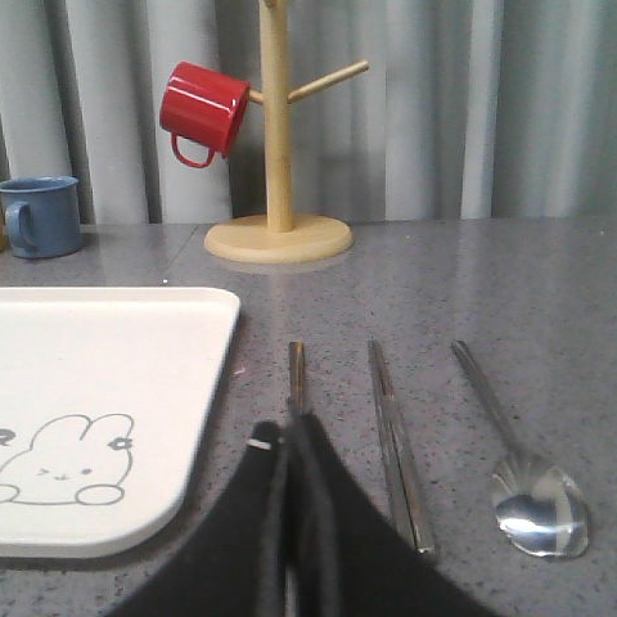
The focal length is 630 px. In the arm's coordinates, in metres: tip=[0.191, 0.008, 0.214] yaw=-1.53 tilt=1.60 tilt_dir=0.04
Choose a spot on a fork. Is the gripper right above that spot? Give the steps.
Fork: at (295, 373)
Going straight down, the gripper lands: below the picture
Offset right in the picture: about 0.000 m
Offset up in the picture: about 0.236 m
Picture right, in the arm's axes = (cos(yaw), sin(yaw)) = (cos(-1.53), sin(-1.53)) = (0.041, -0.999)
Picture up, in the arm's axes = (-sin(yaw), cos(yaw)) = (0.999, 0.041)
Move = offset right * picture right + offset up * picture up = 0.000 * (0.041, -0.999) + 0.236 * (0.999, 0.041) = (0.236, 0.010) m
New position = tip + move = (0.191, 0.008) + (0.236, 0.010) = (0.427, 0.018) m
Distance to move = sqrt(0.236^2 + 0.010^2) = 0.236 m
Lined up (within 0.02 m)? 0.236 >= 0.02, so no
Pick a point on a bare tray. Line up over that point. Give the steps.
Bare tray: at (63, 347)
Going straight down, the gripper lands: below the picture
Offset right in the picture: about -0.151 m
Offset up in the picture: about 0.279 m
Picture right, in the arm's axes = (cos(yaw), sin(yaw)) = (cos(-1.53), sin(-1.53)) = (0.041, -0.999)
Picture up, in the arm's axes = (-sin(yaw), cos(yaw)) = (0.999, 0.041)
Move = offset right * picture right + offset up * picture up = -0.151 * (0.041, -0.999) + 0.279 * (0.999, 0.041) = (0.273, 0.162) m
New position = tip + move = (0.191, 0.008) + (0.273, 0.162) = (0.464, 0.170) m
Distance to move = sqrt(0.273^2 + 0.162^2) = 0.317 m
Already lined up (within 0.02 m)? 0.317 >= 0.02, so no
